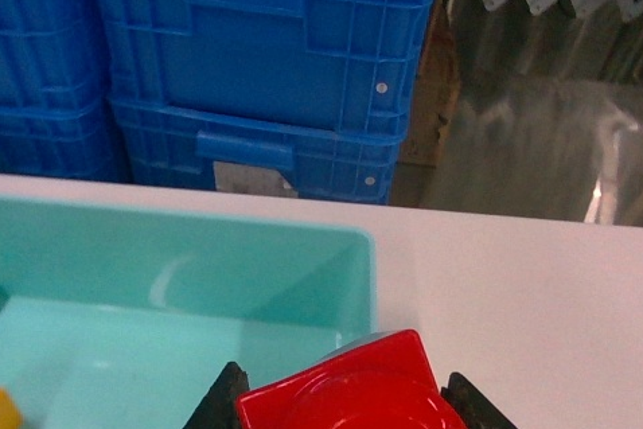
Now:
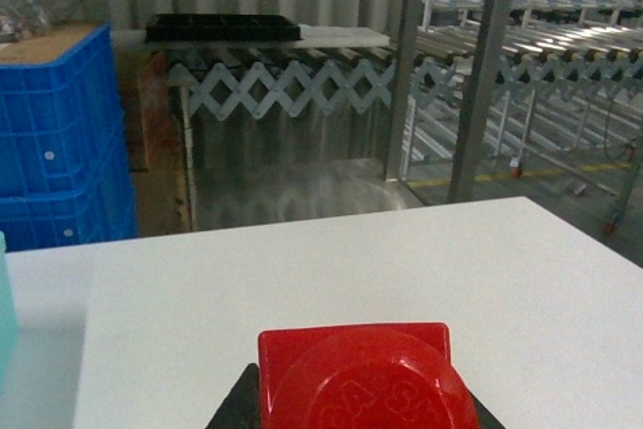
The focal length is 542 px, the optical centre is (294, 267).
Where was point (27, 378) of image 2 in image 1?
hidden
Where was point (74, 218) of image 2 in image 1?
[384, 167]
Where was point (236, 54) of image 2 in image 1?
out of view
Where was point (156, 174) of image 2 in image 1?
[428, 84]
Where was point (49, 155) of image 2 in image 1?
[381, 87]
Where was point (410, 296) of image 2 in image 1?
out of view
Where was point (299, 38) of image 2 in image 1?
out of view
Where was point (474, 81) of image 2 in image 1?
out of view
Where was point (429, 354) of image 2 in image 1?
on the gripper
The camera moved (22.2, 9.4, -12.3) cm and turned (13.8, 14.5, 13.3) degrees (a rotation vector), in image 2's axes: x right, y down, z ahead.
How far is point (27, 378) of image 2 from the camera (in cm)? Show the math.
Same point in image 1: hidden, so can't triangulate
Depth ≈ 46.5 cm
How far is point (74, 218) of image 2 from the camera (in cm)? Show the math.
Same point in image 1: (384, 167)
Lens distortion: small
With the camera's turn undone = (384, 167) rotated by (-13.8, -14.5, -13.3) degrees = (236, 297)
Shift in x = 236 - 74 = 162 px
Pixels from centre = 236 - 294 = -58 px
Depth = (focal length * move right - pixels from centre * move ahead) / shift = (542 * 22.2 - (-58) * (-12.3)) / 162 = (12032.4 - 713.4) / 162 = 11319 / 162 = 69.9 cm
